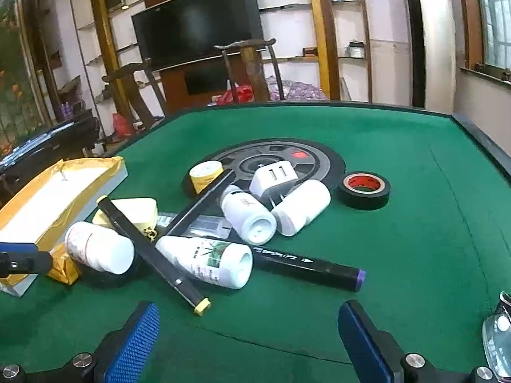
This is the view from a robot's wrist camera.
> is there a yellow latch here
No.
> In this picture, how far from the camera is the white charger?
Approx. 27.7 cm.
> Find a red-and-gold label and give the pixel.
Not in this picture.
